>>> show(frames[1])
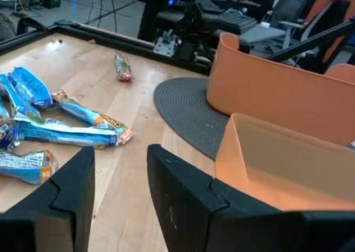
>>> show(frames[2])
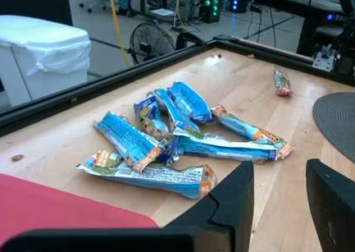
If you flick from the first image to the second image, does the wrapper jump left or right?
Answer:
right
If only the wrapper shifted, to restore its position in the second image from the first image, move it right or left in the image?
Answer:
right
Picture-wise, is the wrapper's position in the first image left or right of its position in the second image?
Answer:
left
